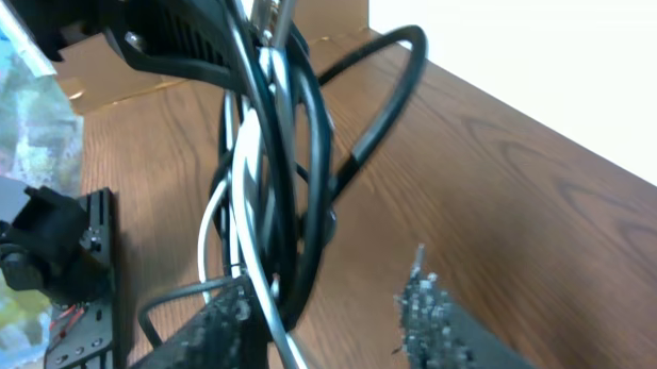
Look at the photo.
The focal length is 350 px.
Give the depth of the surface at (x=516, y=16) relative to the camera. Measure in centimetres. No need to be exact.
approximately 60 cm

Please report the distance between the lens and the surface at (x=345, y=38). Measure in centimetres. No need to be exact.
approximately 98 cm

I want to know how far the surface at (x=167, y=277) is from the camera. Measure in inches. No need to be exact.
approximately 18 in

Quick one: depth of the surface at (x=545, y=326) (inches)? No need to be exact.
approximately 15 in

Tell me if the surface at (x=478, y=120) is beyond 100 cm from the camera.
no

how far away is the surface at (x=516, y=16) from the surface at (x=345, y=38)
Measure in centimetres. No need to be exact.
approximately 49 cm

